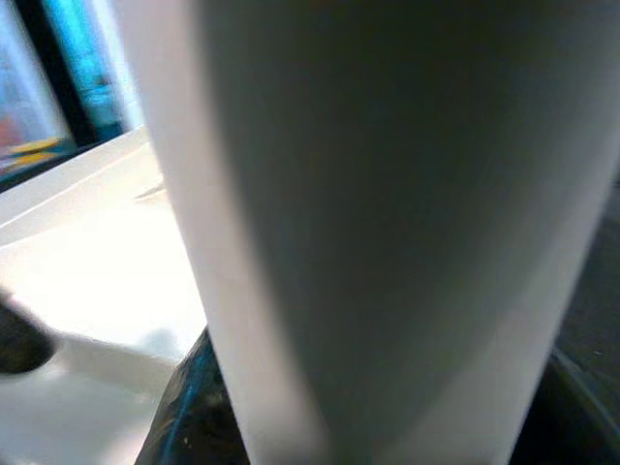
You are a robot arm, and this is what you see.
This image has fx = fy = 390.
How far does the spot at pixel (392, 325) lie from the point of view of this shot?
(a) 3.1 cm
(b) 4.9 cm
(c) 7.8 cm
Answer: b
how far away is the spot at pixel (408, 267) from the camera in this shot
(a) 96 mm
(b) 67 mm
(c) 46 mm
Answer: c
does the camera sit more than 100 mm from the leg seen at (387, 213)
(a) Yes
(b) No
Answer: b
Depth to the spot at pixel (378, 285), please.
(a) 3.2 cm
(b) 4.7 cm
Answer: b
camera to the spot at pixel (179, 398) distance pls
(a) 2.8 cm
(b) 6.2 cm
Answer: b
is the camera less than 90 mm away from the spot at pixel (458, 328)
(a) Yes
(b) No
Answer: a
